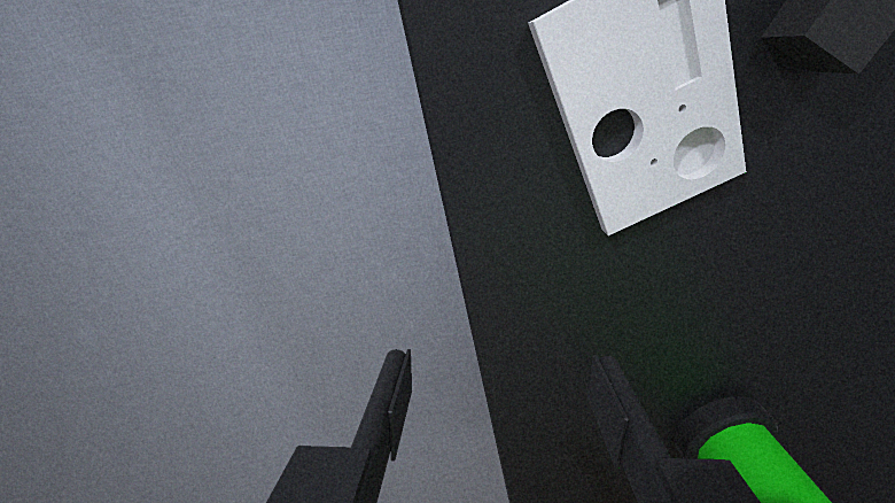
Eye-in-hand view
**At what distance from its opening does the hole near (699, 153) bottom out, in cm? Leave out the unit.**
0.9

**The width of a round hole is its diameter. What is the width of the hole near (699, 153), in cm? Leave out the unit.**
3.2

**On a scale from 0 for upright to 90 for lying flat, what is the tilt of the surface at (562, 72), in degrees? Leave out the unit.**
90

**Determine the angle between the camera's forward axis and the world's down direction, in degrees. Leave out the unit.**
30

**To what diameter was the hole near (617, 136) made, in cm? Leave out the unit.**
3.0

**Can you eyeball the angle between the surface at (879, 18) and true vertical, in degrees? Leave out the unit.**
90

